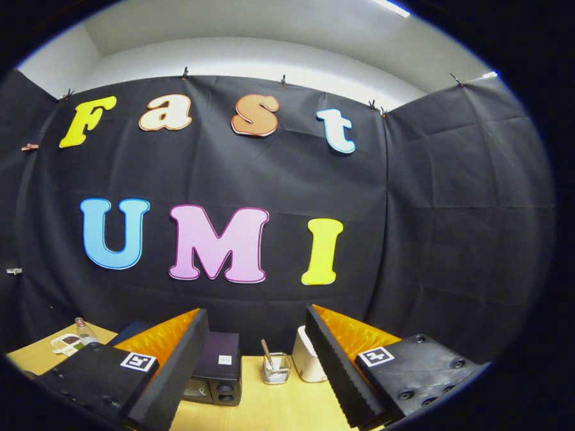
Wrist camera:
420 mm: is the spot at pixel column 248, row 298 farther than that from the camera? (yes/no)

yes

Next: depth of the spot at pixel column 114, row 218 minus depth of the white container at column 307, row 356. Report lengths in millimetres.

about 135 mm

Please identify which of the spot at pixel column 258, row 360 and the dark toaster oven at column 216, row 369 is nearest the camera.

the dark toaster oven at column 216, row 369

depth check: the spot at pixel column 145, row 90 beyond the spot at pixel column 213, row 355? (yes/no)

yes

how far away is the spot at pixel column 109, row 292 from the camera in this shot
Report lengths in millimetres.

about 568 mm

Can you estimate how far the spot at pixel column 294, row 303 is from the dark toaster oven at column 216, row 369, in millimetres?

about 527 mm

